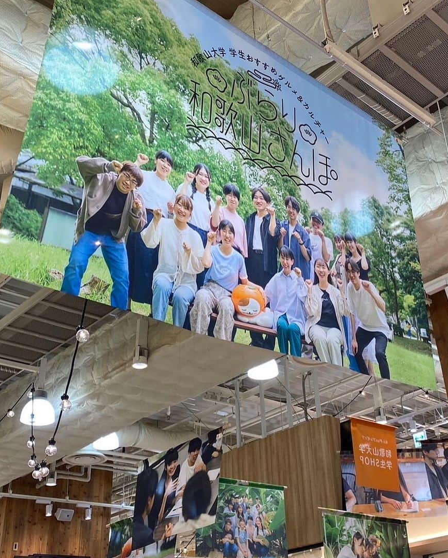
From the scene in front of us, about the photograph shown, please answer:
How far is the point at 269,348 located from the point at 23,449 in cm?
791

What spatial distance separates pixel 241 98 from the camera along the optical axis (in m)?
3.73

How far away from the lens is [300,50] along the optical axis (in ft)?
15.2

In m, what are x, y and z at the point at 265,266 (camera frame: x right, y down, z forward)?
(0.23, -0.07, 3.39)

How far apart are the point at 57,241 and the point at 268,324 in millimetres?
1152

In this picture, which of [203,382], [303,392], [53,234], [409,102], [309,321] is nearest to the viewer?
[53,234]

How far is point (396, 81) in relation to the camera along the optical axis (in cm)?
494

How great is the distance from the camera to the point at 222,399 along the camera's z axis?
462 inches

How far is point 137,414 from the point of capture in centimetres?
851

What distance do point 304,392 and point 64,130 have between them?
6.77 m

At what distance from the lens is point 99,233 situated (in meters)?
2.80

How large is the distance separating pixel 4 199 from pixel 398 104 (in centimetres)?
328

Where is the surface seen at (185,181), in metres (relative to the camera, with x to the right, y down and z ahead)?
(-0.20, -0.50, 3.24)

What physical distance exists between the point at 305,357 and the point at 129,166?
1.32 meters

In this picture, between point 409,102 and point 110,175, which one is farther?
point 409,102

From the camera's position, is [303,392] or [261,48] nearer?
[261,48]

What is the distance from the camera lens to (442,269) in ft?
21.7

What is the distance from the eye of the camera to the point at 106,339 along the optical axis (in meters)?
7.73

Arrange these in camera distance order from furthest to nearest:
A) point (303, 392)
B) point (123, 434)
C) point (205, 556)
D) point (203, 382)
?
point (123, 434), point (303, 392), point (203, 382), point (205, 556)

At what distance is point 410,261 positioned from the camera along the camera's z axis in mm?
4301

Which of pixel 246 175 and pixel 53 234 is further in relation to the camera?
pixel 246 175

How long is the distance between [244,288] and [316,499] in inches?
193

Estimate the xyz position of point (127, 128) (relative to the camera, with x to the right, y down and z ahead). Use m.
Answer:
(-0.48, -0.75, 3.10)
